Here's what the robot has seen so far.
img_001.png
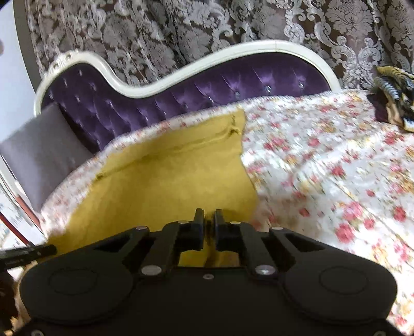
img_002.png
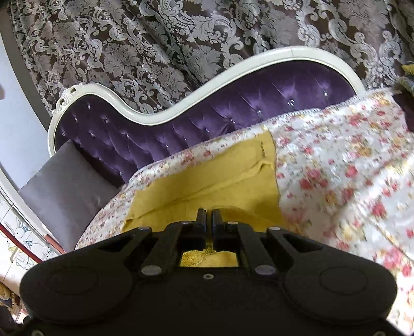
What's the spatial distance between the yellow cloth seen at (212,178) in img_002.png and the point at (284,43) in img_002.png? 42.4 cm.
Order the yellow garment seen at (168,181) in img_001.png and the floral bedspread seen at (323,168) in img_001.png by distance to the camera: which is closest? The floral bedspread.
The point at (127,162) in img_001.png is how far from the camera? 48.4 cm.
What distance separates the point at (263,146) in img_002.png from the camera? 43.0 cm.
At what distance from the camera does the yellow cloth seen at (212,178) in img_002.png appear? 44.0 cm.
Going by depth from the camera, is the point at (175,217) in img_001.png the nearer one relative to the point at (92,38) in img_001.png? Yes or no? Yes.
